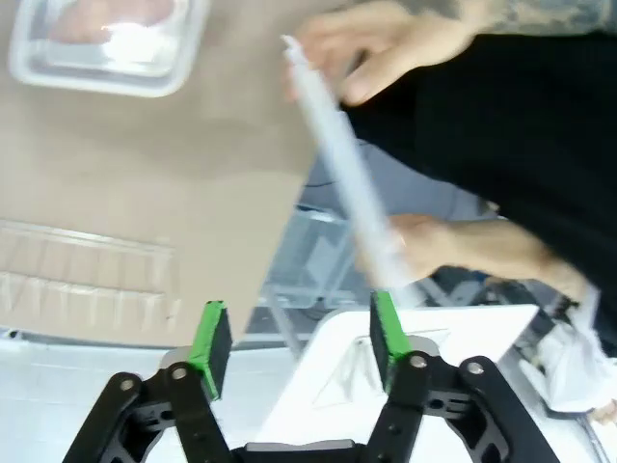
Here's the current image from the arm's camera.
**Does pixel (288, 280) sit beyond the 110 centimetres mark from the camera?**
yes

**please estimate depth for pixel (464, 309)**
102.4 centimetres

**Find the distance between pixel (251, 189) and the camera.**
45.9 centimetres

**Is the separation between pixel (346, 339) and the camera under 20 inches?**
no

